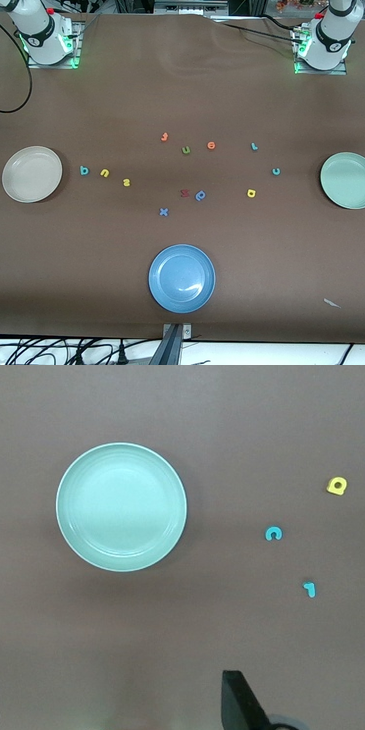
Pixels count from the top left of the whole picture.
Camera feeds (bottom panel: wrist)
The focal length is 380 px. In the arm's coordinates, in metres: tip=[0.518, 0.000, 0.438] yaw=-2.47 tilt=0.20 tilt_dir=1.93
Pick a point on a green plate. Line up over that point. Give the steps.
Green plate: pixel (123, 505)
Going straight down, the gripper lands at: (145, 495)
Offset right in the image ~ -0.034 m
Offset up in the image ~ -0.016 m
Image right, in the arm's axes = (cos(yaw), sin(yaw)) = (cos(-2.47), sin(-2.47)) = (-0.783, -0.622)
Image up, in the arm's axes = (-sin(yaw), cos(yaw)) = (0.622, -0.783)
Move = offset right * image right + offset up * image up = -0.034 * (-0.783, -0.622) + (-0.016) * (0.622, -0.783) = (0.017, 0.034) m
New position = tip + move = (0.518, 0.000) + (0.017, 0.034) = (0.535, 0.034) m
Distance to move = sqrt(0.017**2 + 0.034**2) = 0.038 m
Lined up already (within 0.02 m)? 0.038 >= 0.02, so no
